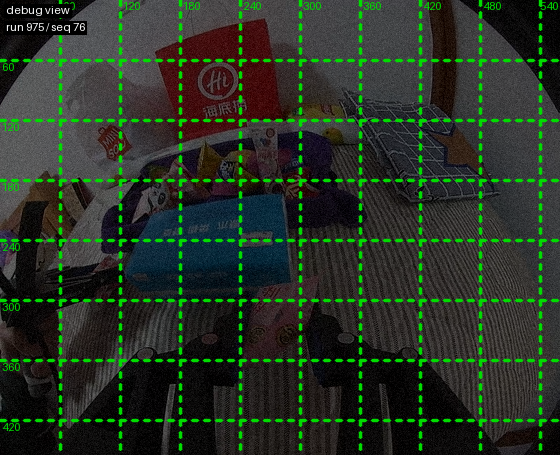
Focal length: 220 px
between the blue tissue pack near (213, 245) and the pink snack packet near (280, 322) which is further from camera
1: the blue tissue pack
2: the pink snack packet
1
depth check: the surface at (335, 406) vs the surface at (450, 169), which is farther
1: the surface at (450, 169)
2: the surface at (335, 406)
1
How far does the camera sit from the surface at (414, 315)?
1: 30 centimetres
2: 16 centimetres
2
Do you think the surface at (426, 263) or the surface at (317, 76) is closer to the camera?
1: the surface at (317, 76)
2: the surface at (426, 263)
2
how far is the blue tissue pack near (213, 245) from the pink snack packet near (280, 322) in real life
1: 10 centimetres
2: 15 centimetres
1
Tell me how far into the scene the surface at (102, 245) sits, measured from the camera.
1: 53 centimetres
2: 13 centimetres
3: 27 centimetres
3
